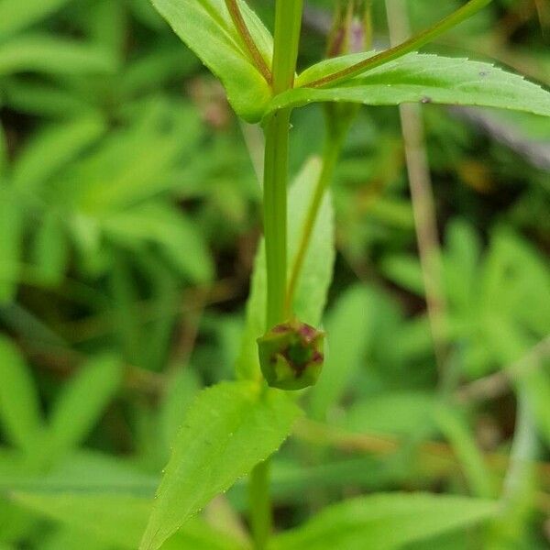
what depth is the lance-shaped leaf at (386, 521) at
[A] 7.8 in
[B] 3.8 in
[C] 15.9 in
[A]
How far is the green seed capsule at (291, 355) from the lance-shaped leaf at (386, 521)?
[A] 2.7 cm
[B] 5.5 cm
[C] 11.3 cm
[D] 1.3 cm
[B]
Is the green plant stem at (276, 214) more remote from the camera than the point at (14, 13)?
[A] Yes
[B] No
[B]
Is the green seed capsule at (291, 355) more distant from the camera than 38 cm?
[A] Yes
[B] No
[B]
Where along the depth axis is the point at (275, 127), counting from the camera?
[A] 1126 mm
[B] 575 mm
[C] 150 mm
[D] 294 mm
[C]
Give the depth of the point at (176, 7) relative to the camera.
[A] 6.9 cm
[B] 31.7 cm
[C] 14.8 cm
[C]
